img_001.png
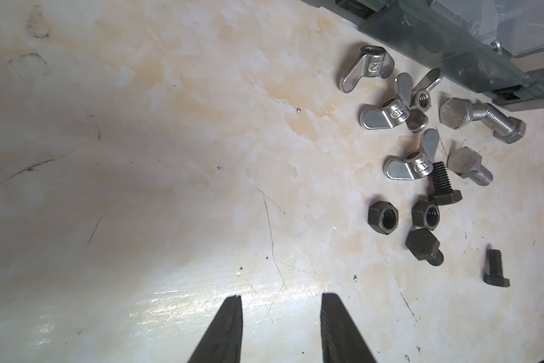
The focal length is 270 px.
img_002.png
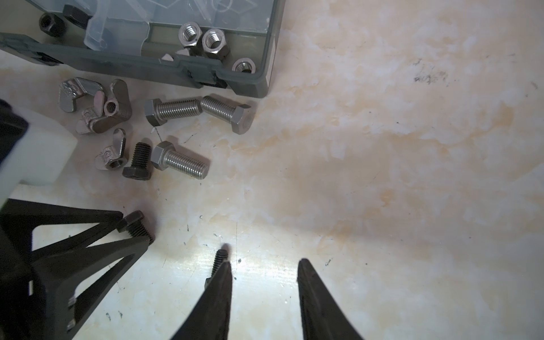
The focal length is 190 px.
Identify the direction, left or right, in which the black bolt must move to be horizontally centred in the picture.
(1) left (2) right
(2) right
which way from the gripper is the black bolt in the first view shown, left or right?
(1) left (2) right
(2) right
